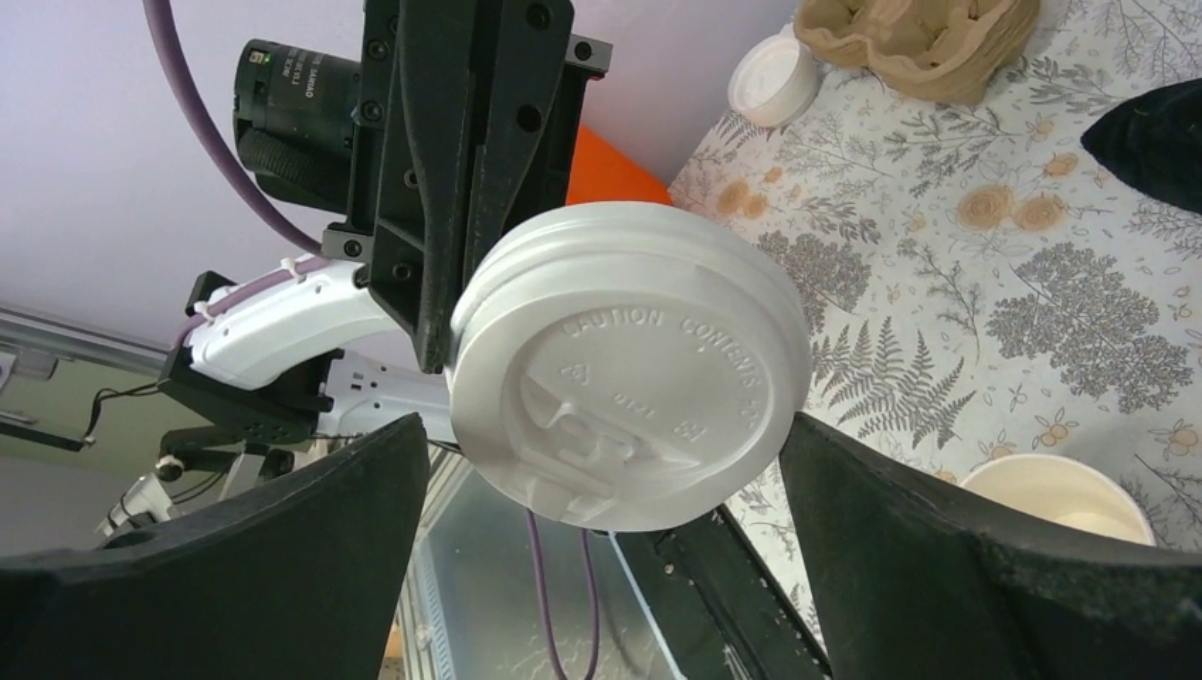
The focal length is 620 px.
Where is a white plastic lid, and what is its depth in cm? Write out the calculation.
Pixel: (631, 369)
Endpoints: (453, 354), (808, 380)
Apparent span = sqrt((808 - 453)**2 + (380 - 354)**2) = 356 px
True span ~ 7.4 cm
Distance from the camera = focal length * true span / apparent span = 620 * 7.4 / 356 = 12.9 cm
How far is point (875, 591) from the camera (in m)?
0.10
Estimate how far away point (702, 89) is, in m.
0.79
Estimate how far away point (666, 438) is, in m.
0.14
